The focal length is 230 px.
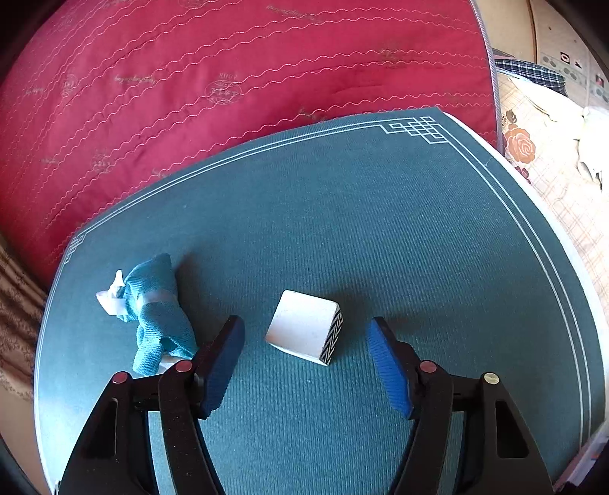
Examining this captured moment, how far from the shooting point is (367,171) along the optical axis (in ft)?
0.684

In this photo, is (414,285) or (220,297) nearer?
(414,285)

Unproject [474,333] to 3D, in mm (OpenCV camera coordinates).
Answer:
(105, 46, 112)

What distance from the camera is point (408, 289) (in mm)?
139

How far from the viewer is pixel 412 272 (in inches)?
5.71

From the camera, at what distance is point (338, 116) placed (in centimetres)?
37.4

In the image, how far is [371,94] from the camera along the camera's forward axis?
34.8cm

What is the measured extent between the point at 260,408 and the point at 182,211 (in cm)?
22.4

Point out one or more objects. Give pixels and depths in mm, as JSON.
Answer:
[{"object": "teal mat", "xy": [381, 228], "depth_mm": 169}, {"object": "white block", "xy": [305, 325], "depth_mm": 111}]

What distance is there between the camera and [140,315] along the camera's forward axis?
123mm

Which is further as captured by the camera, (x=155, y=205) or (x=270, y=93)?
(x=270, y=93)

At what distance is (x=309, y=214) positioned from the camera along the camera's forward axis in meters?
0.193

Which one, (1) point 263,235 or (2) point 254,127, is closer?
(1) point 263,235

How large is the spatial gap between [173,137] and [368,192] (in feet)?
1.271

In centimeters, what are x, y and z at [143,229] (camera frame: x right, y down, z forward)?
(-20.8, -3.8, 25.0)

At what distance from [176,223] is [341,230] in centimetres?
18.2

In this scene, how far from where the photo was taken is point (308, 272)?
6.43 inches

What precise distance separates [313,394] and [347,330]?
0.044m
